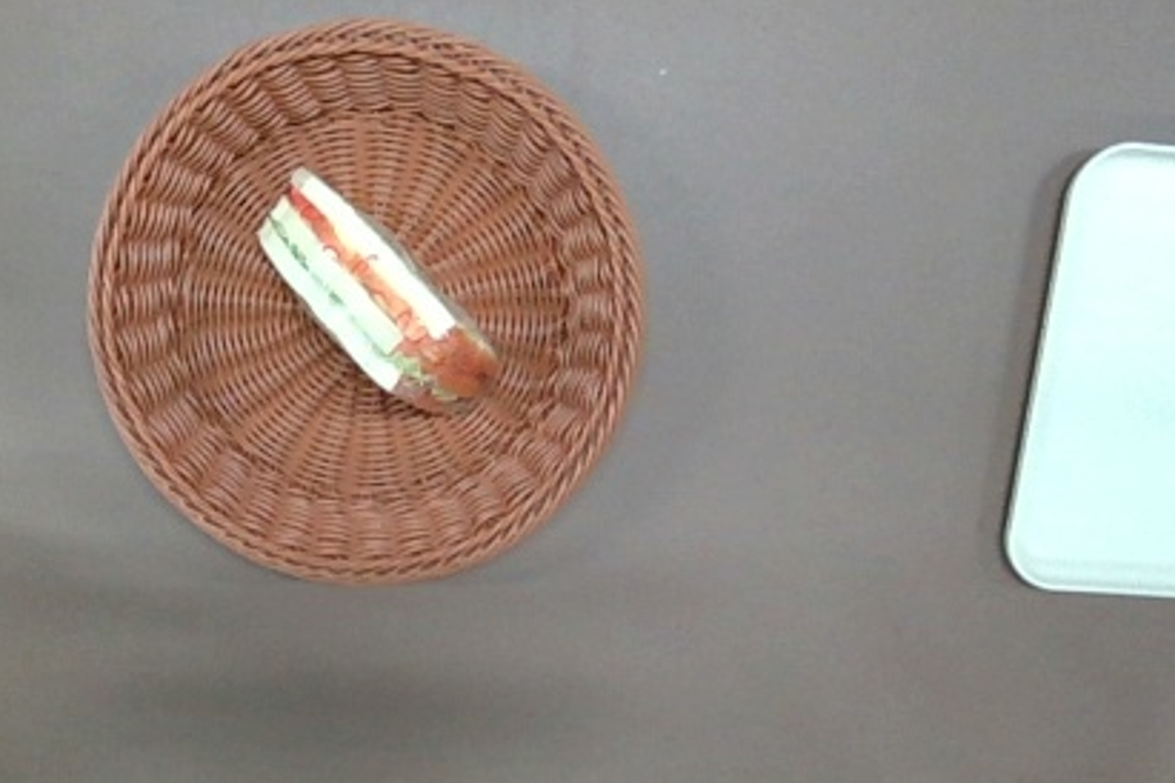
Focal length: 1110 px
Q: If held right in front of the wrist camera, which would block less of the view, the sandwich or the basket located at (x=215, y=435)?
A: the sandwich
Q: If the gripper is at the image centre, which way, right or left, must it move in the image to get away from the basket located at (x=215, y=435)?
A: right
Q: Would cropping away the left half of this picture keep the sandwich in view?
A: no
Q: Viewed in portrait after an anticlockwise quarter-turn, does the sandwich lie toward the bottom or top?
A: bottom
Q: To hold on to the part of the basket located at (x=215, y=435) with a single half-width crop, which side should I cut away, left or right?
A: right
